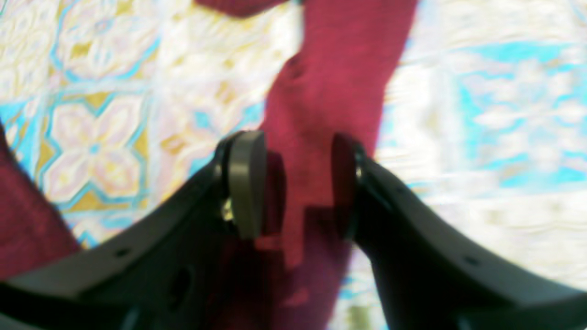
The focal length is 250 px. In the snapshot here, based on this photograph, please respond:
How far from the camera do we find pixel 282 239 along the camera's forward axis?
0.130m

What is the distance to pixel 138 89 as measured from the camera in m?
0.164

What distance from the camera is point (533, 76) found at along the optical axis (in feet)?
0.456

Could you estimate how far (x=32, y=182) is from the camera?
162 millimetres

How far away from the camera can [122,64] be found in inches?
6.60

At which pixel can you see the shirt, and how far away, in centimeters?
(334, 82), 14.9 centimeters

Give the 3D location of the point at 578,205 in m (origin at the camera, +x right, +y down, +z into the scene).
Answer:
(0.148, 0.021, 0.127)

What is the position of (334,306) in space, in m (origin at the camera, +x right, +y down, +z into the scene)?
(0.022, 0.075, 0.133)

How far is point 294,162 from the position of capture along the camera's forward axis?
0.439 ft

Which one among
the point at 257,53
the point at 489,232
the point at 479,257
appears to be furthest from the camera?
the point at 257,53

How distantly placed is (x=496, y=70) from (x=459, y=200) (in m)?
0.078

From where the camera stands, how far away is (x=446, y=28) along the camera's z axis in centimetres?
14.8

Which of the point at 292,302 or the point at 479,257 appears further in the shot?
the point at 292,302

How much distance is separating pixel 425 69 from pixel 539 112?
6.5 centimetres

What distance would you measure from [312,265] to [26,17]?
26.8cm

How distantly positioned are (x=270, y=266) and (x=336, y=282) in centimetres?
3.7

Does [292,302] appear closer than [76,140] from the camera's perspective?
Yes

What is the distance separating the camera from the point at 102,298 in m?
0.045
